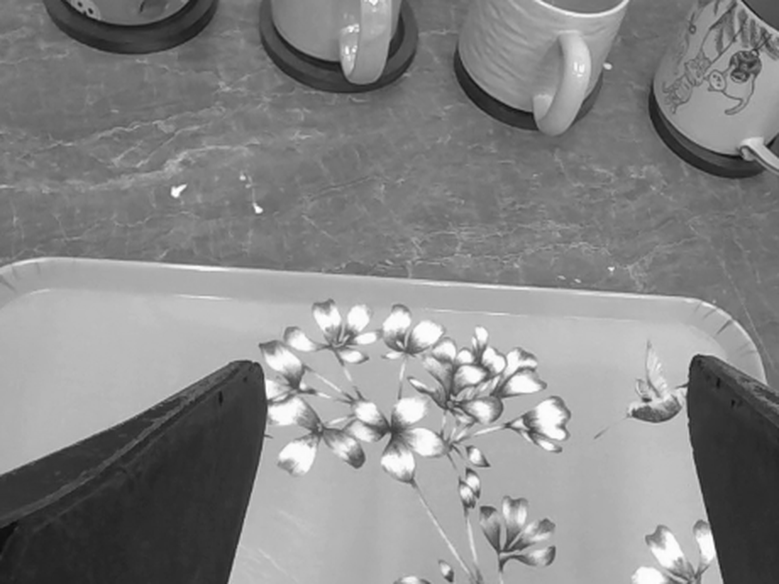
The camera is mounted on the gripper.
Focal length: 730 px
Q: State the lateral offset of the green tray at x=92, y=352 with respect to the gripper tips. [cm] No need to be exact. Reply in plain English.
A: About 20 cm left, I think.
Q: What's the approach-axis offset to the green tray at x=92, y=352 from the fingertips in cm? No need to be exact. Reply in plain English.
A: 13 cm or so.
